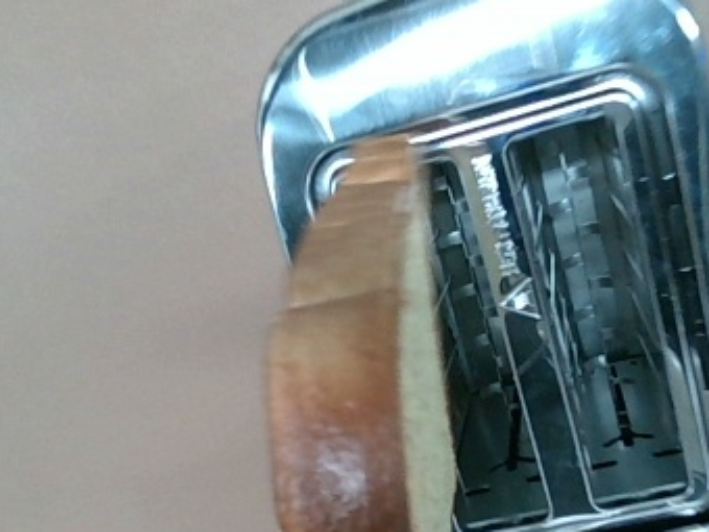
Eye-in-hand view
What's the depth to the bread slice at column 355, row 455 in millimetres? 121
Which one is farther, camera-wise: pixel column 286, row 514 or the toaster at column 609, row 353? toaster at column 609, row 353
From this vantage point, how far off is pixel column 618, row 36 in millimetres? 246
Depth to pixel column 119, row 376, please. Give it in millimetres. 520
